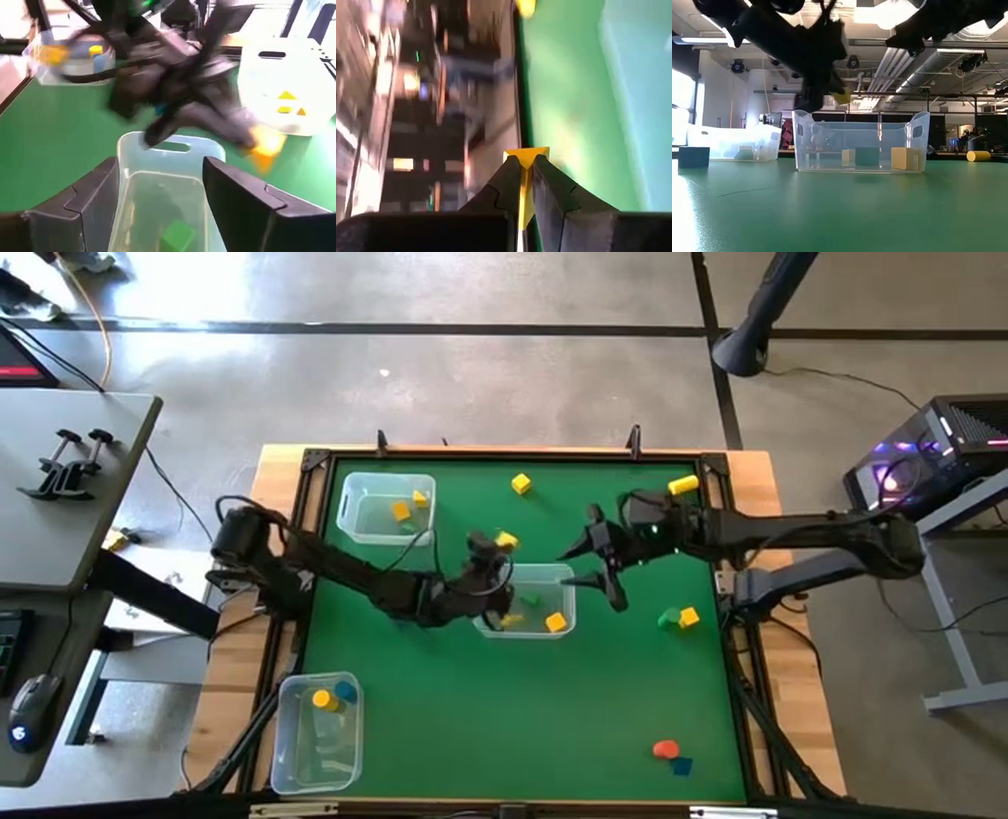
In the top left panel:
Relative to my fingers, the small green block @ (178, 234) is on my right.
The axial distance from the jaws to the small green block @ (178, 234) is 10.5 cm.
